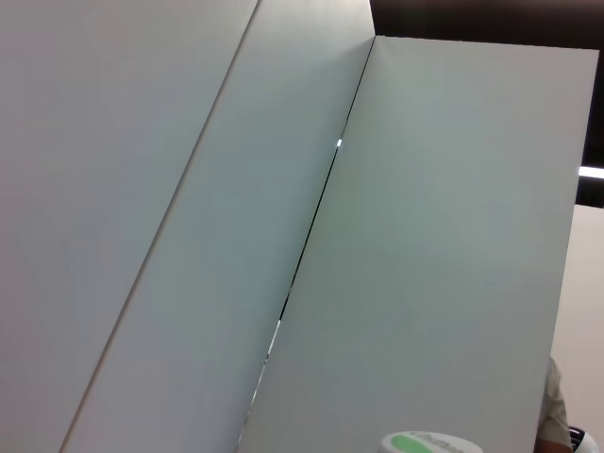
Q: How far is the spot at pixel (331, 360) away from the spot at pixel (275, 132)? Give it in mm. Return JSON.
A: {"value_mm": 348}
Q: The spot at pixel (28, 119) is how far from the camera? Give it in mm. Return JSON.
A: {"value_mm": 402}
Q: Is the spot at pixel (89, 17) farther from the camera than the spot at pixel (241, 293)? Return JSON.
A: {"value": false}
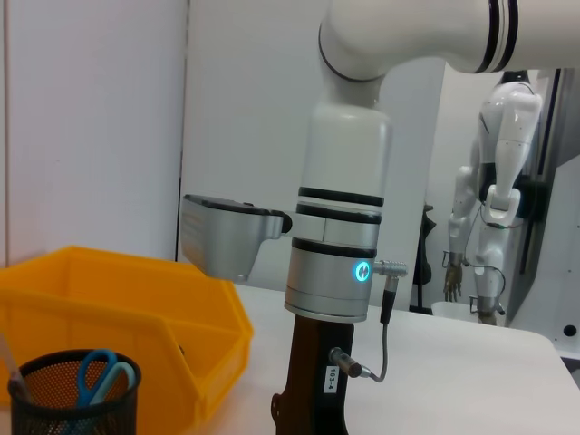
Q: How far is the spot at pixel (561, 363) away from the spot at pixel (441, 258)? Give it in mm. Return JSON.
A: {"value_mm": 2006}
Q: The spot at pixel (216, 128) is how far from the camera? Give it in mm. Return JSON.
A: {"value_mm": 886}
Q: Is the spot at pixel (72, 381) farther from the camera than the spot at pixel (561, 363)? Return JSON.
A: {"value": false}
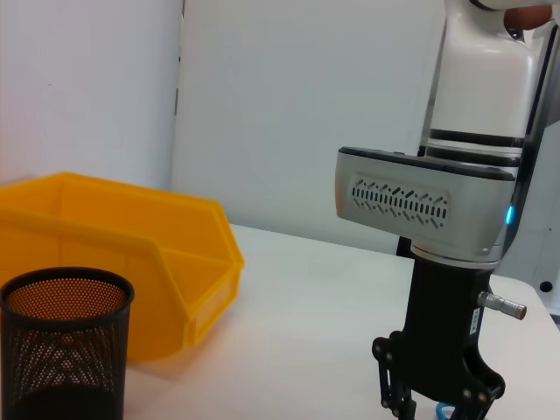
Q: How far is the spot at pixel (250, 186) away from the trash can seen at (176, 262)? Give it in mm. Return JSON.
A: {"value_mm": 355}
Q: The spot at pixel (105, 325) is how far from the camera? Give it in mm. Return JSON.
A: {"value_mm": 326}
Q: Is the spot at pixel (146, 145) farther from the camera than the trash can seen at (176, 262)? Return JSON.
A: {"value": true}
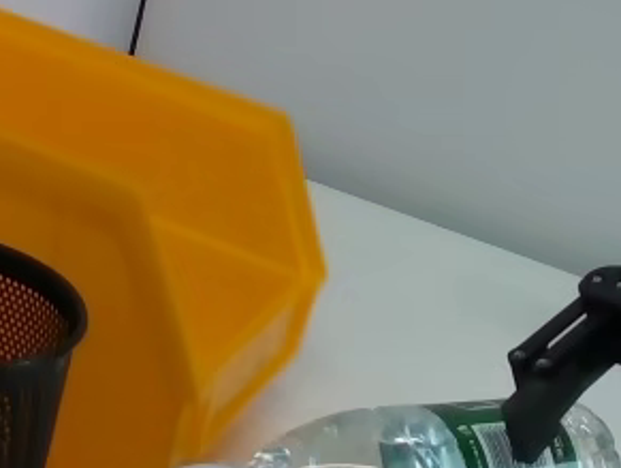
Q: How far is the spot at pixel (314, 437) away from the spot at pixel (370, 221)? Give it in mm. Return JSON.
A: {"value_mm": 387}
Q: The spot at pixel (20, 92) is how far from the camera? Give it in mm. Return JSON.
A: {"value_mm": 549}
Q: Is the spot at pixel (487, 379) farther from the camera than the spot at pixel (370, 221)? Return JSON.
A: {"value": false}
